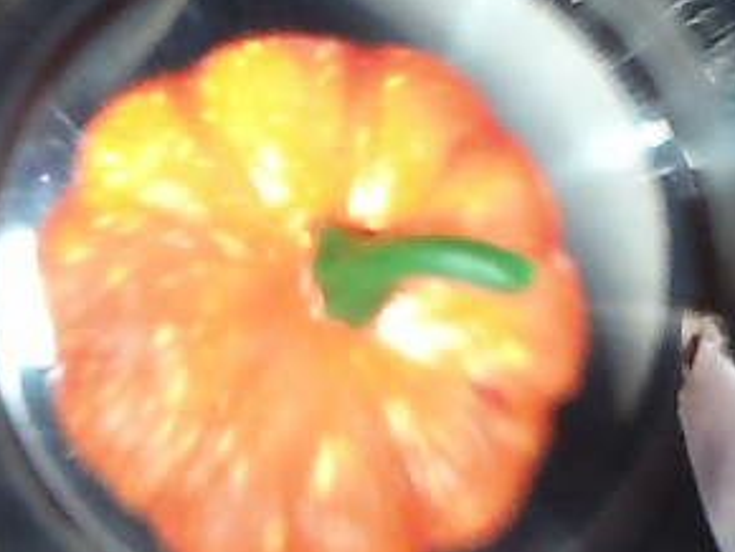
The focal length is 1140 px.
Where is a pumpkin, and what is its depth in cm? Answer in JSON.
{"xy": [310, 279], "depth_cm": 14.5}
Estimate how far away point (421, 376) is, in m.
0.145
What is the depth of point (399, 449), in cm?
14.3
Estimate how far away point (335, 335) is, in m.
0.145
